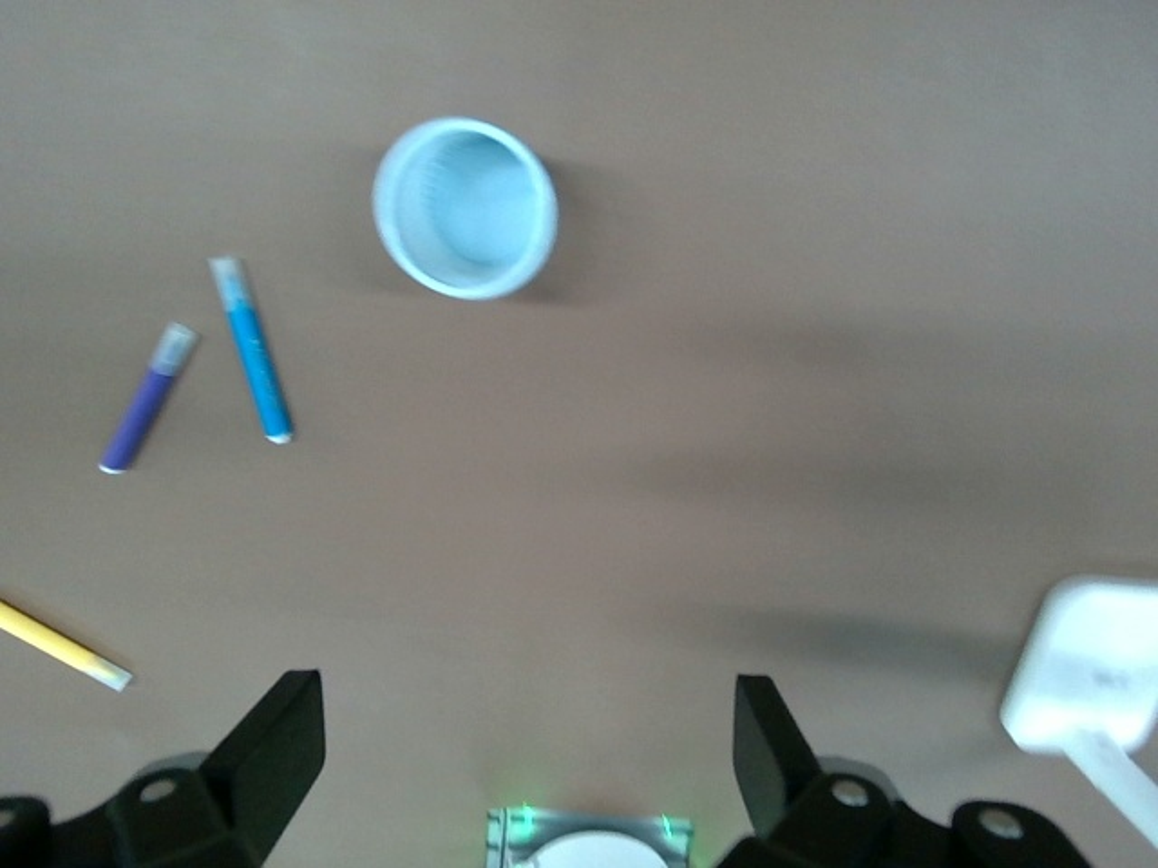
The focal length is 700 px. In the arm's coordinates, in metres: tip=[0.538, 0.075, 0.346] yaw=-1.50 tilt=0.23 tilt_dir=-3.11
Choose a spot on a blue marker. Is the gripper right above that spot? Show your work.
Blue marker: pixel (227, 270)
Where the gripper would land: (566, 350)
Error right in the image: about -0.229 m
Error up in the image: about 0.060 m
Image right, in the arm's axes = (cos(yaw), sin(yaw)) = (cos(-1.50), sin(-1.50)) = (0.071, -0.997)
Image up, in the arm's axes = (-sin(yaw), cos(yaw)) = (0.997, 0.071)
Move = error right * image right + error up * image up = -0.229 * (0.071, -0.997) + 0.060 * (0.997, 0.071) = (0.044, 0.233) m
New position = tip + move = (0.538, 0.075) + (0.044, 0.233) = (0.582, 0.308) m
Distance to move = sqrt(0.044^2 + 0.233^2) = 0.237 m
Lined up (within 0.02 m)? 0.237 >= 0.02, so no
